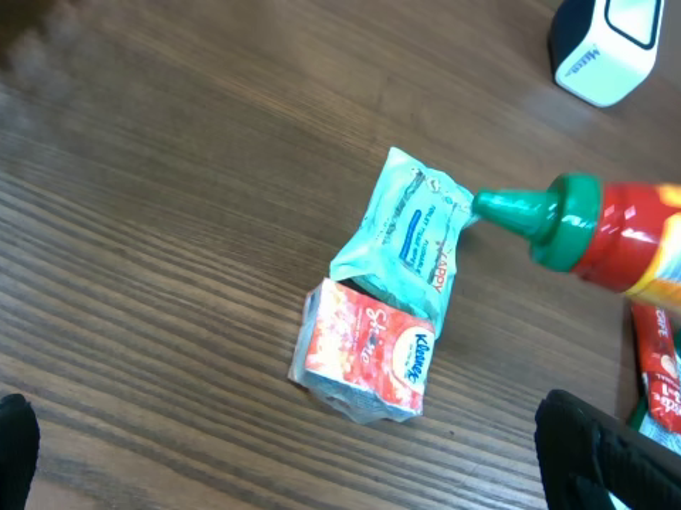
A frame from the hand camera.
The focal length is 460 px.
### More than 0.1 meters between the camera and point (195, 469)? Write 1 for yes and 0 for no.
1

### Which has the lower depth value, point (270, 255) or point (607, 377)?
point (270, 255)

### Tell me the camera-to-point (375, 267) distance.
around 0.278 meters

